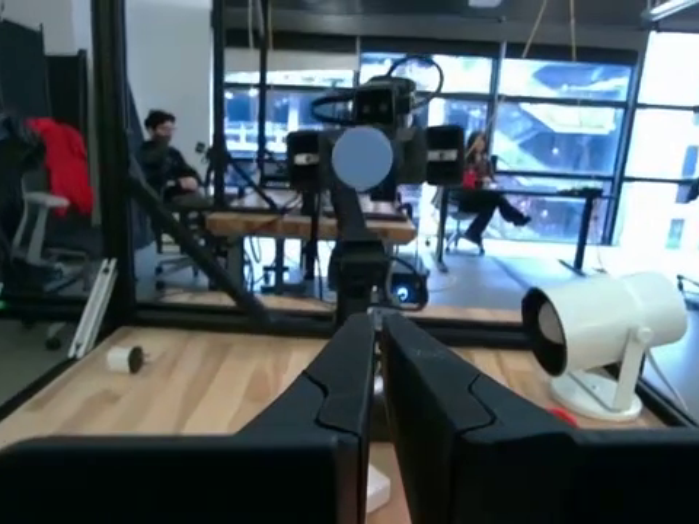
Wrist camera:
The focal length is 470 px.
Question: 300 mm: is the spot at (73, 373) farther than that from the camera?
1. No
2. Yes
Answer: 2

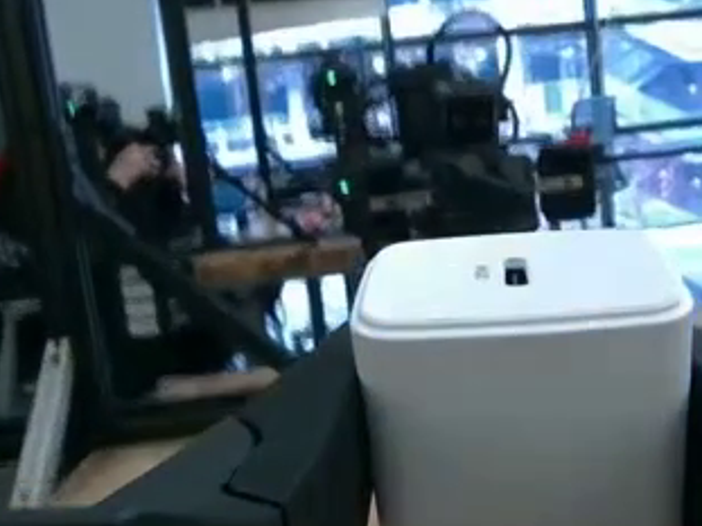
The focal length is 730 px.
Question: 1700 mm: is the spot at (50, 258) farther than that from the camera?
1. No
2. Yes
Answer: 1

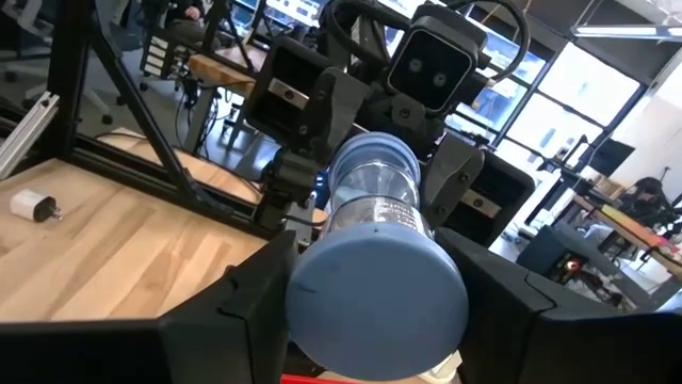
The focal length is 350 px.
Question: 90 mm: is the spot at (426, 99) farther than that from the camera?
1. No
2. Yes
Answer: 2

